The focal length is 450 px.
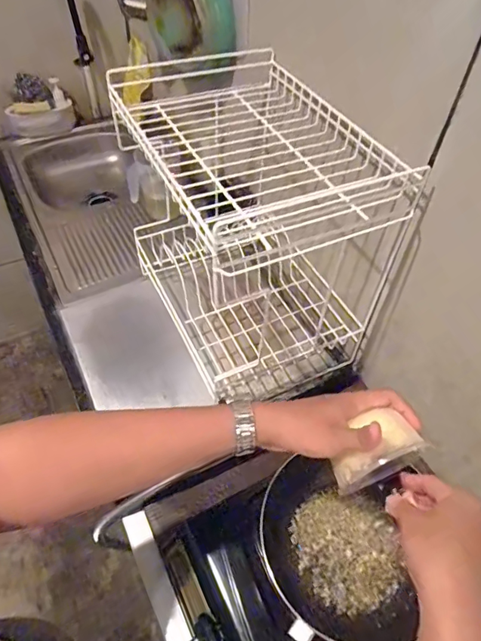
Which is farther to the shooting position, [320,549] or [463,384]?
[463,384]

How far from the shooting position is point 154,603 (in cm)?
70.8

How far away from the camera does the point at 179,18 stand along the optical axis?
91.0 centimetres

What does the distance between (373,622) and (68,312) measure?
2.519 feet

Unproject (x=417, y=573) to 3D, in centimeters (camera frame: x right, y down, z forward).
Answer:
(14.2, 20.3, 35.8)

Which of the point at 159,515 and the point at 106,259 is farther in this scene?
the point at 106,259

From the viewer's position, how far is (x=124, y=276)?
1017 millimetres

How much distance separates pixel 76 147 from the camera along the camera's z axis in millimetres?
1514

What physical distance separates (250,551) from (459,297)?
0.48 m

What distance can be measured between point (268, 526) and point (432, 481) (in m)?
0.27

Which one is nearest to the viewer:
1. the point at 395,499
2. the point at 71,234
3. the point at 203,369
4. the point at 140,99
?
the point at 395,499

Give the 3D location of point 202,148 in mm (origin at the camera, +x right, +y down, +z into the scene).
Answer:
(-84, -383, 995)

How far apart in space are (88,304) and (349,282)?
21.57 inches

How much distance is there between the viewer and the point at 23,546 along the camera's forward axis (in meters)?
1.51

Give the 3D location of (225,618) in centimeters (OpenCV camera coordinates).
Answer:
(-2.0, 40.5, 60.7)

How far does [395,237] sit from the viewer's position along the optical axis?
2.222ft

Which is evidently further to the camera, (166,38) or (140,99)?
(166,38)

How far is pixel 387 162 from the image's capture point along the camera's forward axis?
0.62m

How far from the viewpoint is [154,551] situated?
74.0cm

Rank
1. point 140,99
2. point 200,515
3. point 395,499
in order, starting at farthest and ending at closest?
1. point 140,99
2. point 200,515
3. point 395,499

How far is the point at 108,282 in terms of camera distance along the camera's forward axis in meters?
1.03

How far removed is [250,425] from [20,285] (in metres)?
1.75

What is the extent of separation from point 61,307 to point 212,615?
2.119 ft
